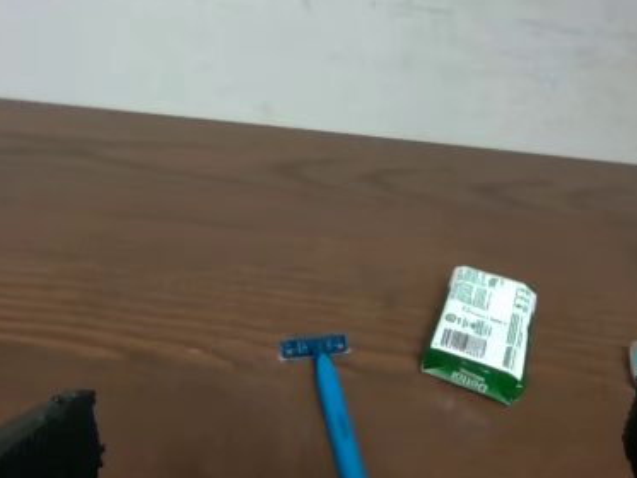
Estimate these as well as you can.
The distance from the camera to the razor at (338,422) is 28 centimetres.
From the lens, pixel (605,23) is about 54 centimetres away.
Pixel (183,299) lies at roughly 37 centimetres from the camera.
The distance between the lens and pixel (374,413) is 30 centimetres.
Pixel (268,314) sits 36 centimetres from the camera.
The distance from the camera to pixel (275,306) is 37 centimetres.
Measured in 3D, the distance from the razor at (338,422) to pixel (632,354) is 20 centimetres.
